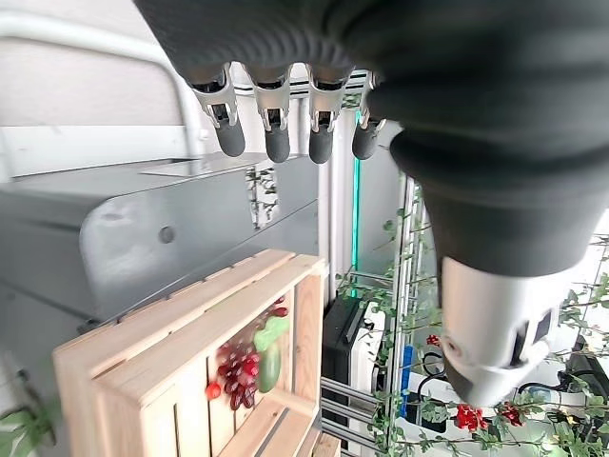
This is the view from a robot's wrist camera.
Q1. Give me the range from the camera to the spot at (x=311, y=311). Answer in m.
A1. 0.591

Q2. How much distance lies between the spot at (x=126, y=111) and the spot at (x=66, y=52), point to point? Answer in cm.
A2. 14.8

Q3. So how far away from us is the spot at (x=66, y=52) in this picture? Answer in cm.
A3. 56.5

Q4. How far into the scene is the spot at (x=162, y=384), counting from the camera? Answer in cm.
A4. 26.8

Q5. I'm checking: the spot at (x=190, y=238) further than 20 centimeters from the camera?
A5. yes

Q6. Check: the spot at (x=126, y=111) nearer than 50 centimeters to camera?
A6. no

